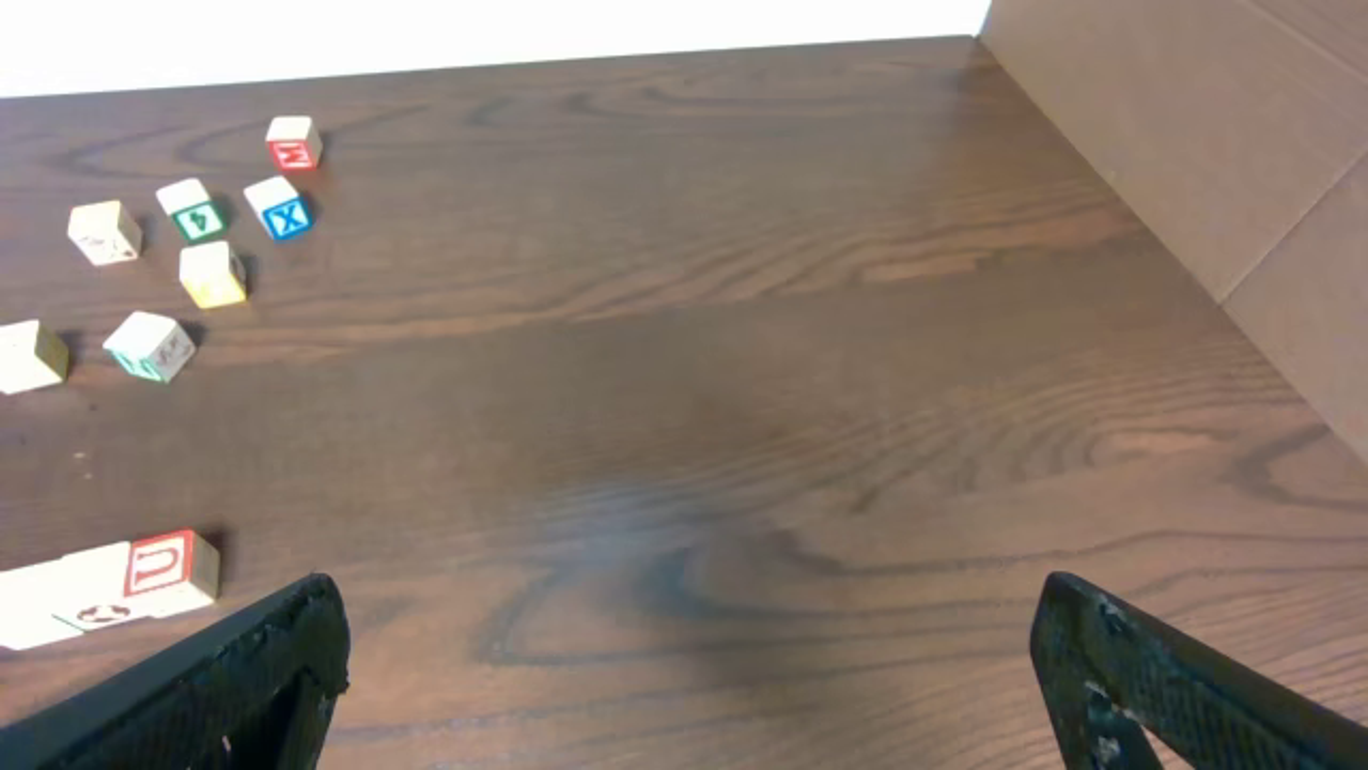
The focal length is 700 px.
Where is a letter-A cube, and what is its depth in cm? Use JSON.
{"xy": [150, 345], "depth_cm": 42.2}
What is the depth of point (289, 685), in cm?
8.3
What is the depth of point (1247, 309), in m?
0.52
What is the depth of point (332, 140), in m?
0.60
